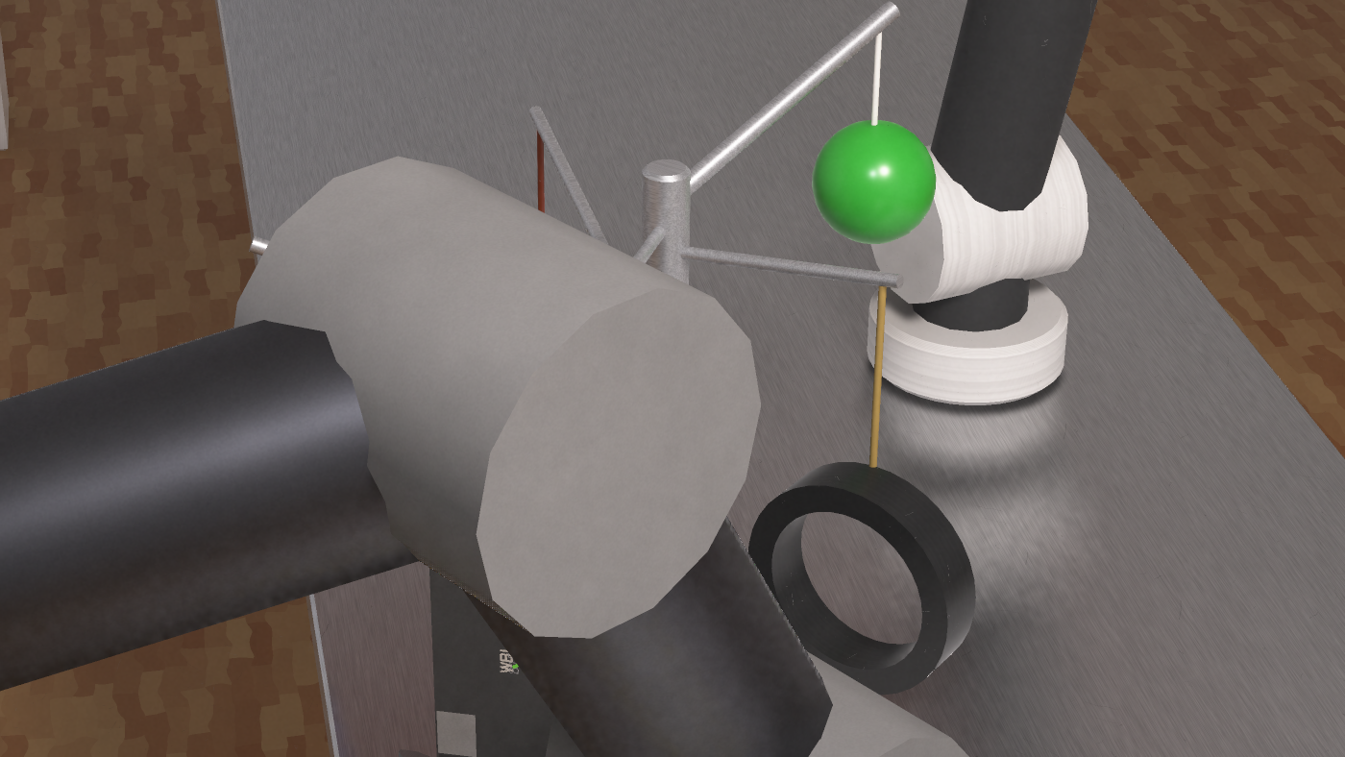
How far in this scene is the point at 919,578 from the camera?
3.792 feet

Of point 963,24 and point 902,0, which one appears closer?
point 963,24

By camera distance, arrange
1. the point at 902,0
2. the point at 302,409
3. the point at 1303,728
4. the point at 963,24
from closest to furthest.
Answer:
1. the point at 302,409
2. the point at 1303,728
3. the point at 963,24
4. the point at 902,0

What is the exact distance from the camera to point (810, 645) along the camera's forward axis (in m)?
1.21

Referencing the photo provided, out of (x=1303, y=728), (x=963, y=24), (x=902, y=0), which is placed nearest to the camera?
(x=1303, y=728)

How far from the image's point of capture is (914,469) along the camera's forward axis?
4.656ft

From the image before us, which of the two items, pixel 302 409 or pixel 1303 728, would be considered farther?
pixel 1303 728

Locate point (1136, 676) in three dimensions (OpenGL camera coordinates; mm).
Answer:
(213, -137, -1260)

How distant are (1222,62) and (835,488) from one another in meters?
2.63

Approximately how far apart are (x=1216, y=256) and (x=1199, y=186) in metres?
0.19

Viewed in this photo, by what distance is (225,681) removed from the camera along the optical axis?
241.1cm

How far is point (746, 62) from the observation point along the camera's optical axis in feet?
6.20

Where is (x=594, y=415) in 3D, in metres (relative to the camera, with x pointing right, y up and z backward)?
(-0.019, -0.009, -0.673)

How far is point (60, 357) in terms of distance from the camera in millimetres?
2921

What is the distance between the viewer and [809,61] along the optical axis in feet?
6.21

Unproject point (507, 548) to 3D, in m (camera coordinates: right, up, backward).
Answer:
(-0.040, -0.041, -0.669)

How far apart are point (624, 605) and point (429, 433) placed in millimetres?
77

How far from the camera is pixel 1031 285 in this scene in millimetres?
1525

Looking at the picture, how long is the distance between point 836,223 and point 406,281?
1.905 ft

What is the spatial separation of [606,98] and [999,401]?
18.36 inches

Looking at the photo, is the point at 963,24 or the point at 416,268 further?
the point at 963,24

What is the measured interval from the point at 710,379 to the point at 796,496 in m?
0.48

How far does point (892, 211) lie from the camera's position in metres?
1.24
